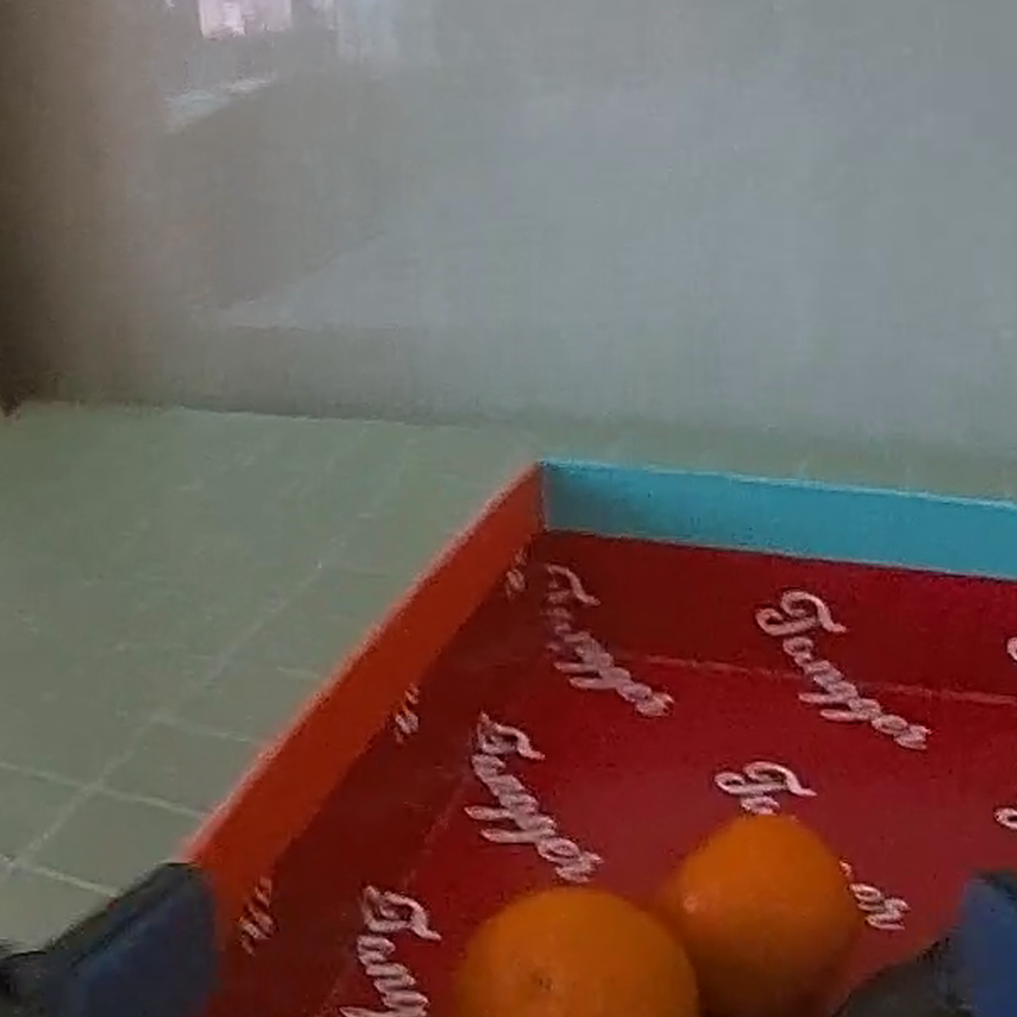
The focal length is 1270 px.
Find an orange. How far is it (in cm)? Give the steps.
Pixel: (571, 992)
Edges: (452, 1009), (698, 1009)
Apparent size = 698 − 452 = 246 px
Real size ≈ 4.2 cm
Depth = focal length × real size ÷ apparent size = 1270 × 4.2 ÷ 246 = 21.7 cm
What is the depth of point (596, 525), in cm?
35.0
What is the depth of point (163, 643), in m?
0.382
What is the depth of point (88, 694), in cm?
35.6
